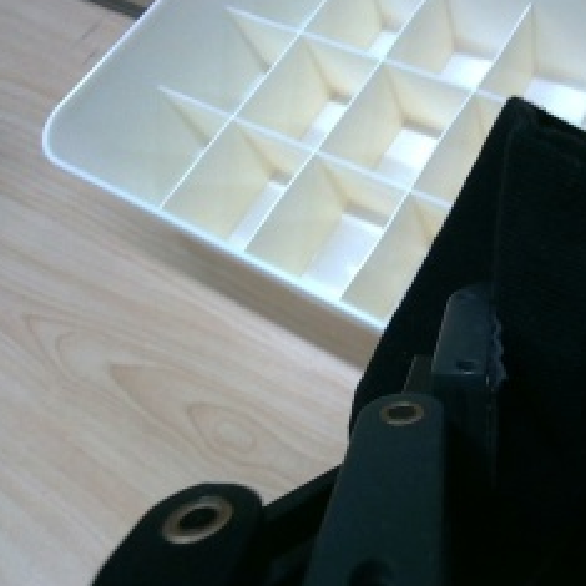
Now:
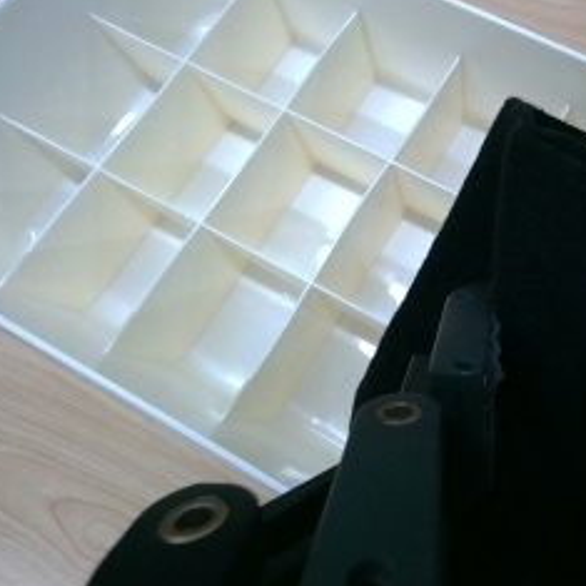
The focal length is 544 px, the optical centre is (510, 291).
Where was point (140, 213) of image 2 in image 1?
[261, 165]
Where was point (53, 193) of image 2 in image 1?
[192, 157]
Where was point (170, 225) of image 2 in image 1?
[282, 178]
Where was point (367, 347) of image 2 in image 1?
hidden
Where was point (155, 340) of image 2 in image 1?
[275, 258]
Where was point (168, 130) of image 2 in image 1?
[285, 93]
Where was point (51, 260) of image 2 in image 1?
[194, 196]
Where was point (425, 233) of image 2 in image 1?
hidden
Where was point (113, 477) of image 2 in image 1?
[237, 386]
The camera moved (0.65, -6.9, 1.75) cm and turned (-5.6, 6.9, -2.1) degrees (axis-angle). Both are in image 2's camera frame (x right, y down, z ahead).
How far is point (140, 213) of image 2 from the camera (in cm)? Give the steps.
Same point in image 1: (261, 165)
Lens distortion: small
With the camera's turn undone = (261, 165) rotated by (5.6, -6.9, 2.1) degrees = (174, 85)
Parallax in y = 85 - 213 = -128 px
Pixels from centre = 85 - 291 = -206 px
Depth = (focal length · move down - pixels from centre · move ahead) / parallax = (544 · (-6.9) - (-206) · 1.75) / (-128) = (-3753.6 - (-360.5)) / (-128) = -3393.1 / (-128) = 26.5 cm
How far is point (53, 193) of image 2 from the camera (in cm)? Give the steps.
Same point in image 1: (192, 157)
Lens distortion: small
With the camera's turn undone = (192, 157) rotated by (5.6, -6.9, 2.1) degrees = (91, 70)
Parallax in y = 70 - 193 = -123 px
Pixels from centre = 70 - 291 = -221 px
Depth = (focal length · move down - pixels from centre · move ahead) / parallax = (544 · (-6.9) - (-221) · 1.75) / (-123) = (-3753.6 - (-386.75)) / (-123) = -3366.85 / (-123) = 27.4 cm
